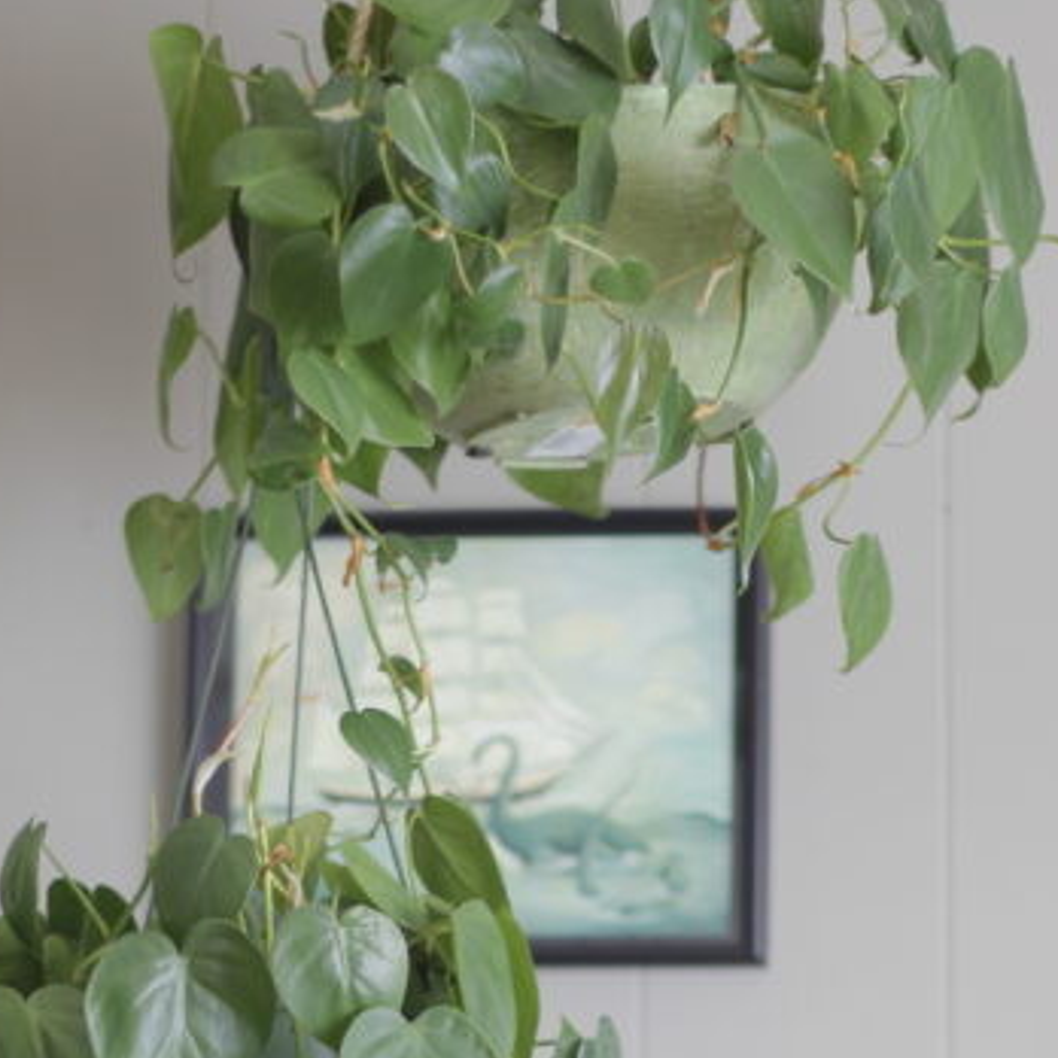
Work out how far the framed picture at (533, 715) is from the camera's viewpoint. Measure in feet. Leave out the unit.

8.6

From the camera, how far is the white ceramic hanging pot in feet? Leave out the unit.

7.4

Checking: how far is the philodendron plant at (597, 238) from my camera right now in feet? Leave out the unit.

7.3

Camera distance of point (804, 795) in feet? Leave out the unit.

8.5

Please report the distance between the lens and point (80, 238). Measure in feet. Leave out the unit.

8.7

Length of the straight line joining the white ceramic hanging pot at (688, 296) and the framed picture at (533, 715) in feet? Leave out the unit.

1.3

